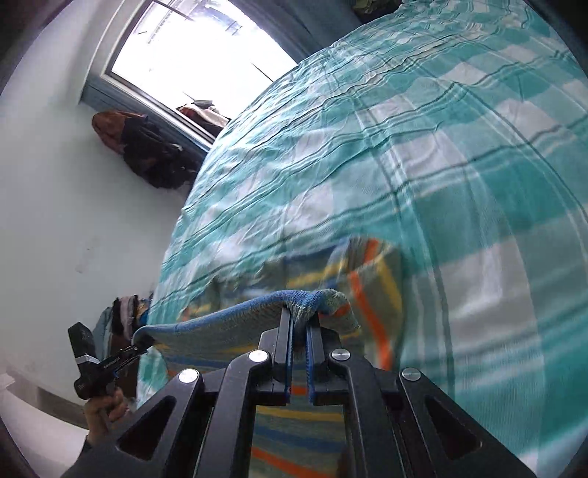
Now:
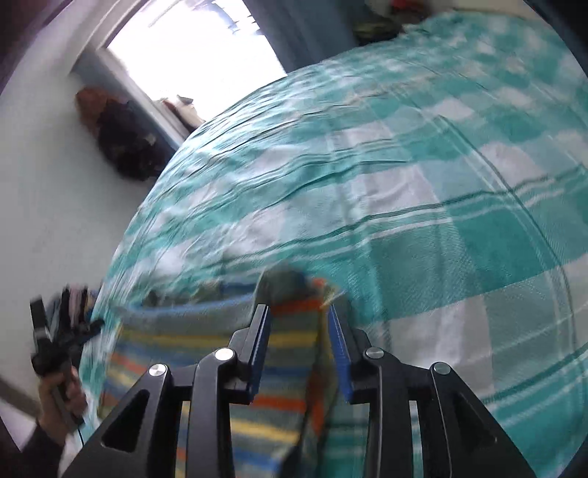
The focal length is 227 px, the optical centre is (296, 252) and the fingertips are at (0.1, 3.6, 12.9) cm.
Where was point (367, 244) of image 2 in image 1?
[410, 204]
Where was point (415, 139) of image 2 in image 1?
[436, 106]
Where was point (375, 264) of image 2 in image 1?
[419, 220]
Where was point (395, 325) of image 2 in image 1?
[444, 268]
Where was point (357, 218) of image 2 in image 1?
[399, 183]
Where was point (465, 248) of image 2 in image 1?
[494, 198]
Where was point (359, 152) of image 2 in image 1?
[389, 125]
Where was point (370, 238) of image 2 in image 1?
[413, 199]
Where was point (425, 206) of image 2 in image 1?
[454, 165]
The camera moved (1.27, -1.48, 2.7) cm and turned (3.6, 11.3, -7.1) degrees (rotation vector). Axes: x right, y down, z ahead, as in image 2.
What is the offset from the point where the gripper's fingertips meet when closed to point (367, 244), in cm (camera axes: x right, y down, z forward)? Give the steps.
Same point in image 1: (410, 204)
Lens distortion: too large to triangulate
Depth by eye ~ 18.5 cm
Right of the camera ~ 6.0 cm
Down from the camera ~ -0.7 cm
From the fingertips = (right, down, depth) - fingertips = (6.0, -0.7, 18.5) - (0.1, 3.6, 12.9) = (5.9, -4.3, 5.6) cm
Between the fingers? no
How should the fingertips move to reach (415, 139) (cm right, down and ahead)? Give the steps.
Same point in image 1: (436, 106)
Lens distortion: too large to triangulate
Depth by eye ~ 23.9 cm
Right of the camera ~ 15.4 cm
Down from the camera ~ -14.9 cm
From the fingertips = (right, down, depth) - fingertips = (15.4, -14.9, 23.9) - (0.1, 3.6, 12.9) = (15.3, -18.5, 11.0) cm
Between the fingers? no
